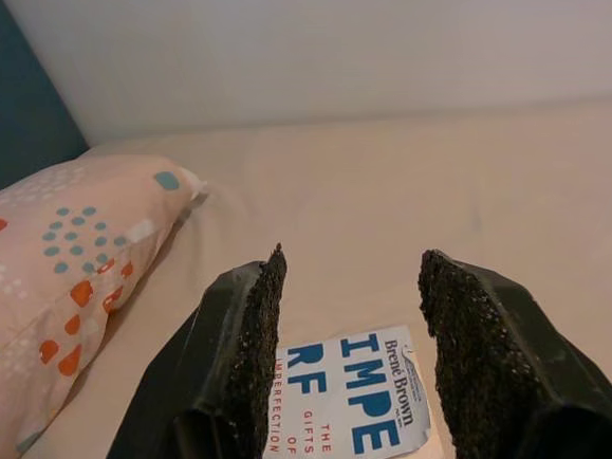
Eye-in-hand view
The spot at (x=38, y=333) and the spot at (x=534, y=228): how much farther off is the second one? -> Around 9.8 centimetres
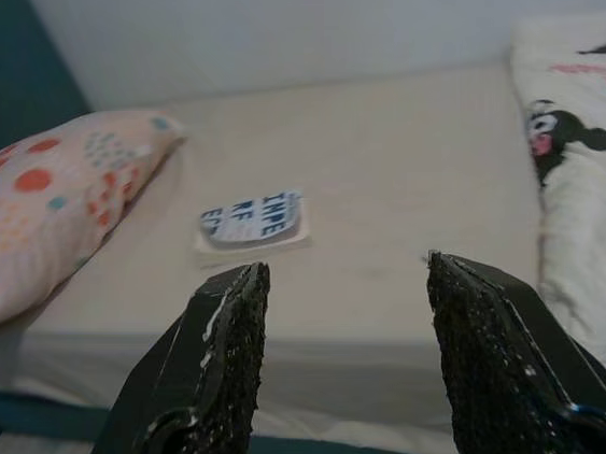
The spot at (x=168, y=372) and the spot at (x=128, y=227): how much farther off is the second one? -> Around 81.4 centimetres
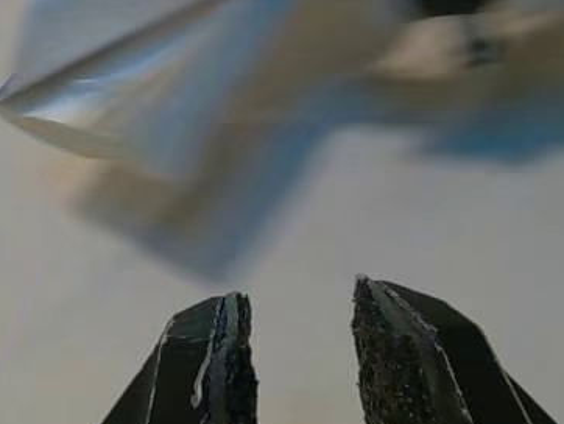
The spot at (x=373, y=304) and the spot at (x=136, y=289): how much farther off is the second one? -> Around 16.6 centimetres
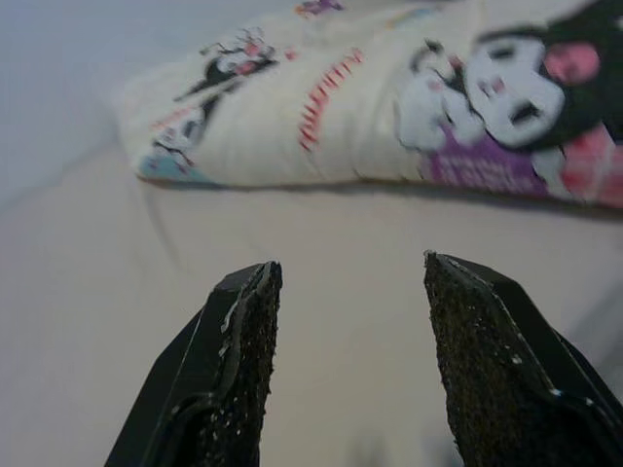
The spot at (x=209, y=413) and the blanket at pixel (x=342, y=117): how much farther off is the second one? -> Around 34.6 centimetres
